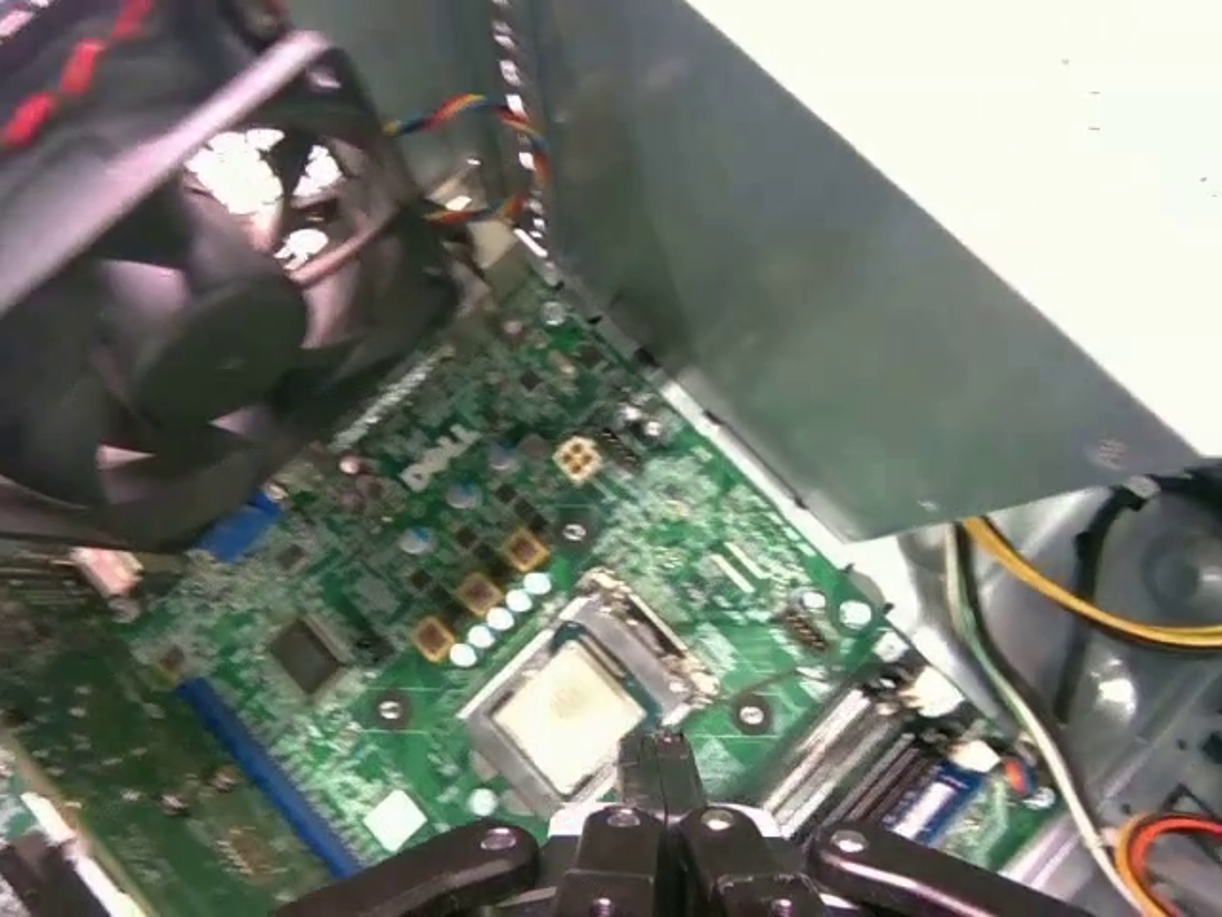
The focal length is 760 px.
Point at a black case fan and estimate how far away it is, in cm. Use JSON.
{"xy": [222, 258], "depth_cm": 13.0}
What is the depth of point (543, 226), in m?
0.235
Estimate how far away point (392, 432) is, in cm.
23.8
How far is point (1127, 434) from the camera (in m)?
0.100
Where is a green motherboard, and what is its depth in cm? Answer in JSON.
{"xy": [520, 572], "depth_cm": 22.6}
